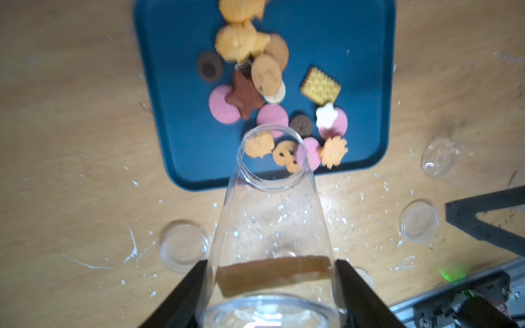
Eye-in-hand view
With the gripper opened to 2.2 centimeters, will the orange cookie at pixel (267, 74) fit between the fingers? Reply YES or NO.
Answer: NO
